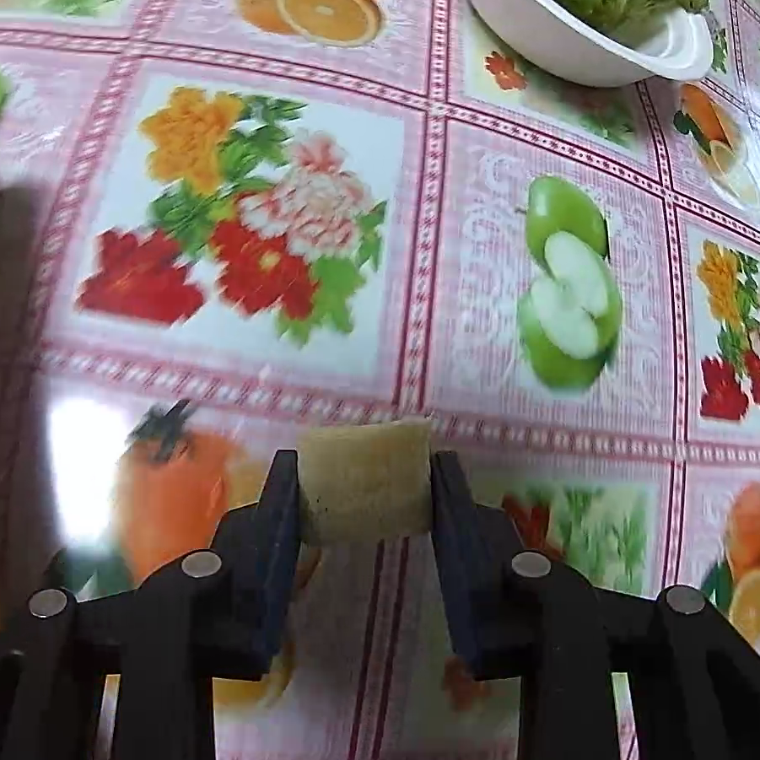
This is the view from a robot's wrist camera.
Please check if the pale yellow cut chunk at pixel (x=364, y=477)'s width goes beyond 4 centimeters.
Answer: No
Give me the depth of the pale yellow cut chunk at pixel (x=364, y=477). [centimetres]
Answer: 10.5
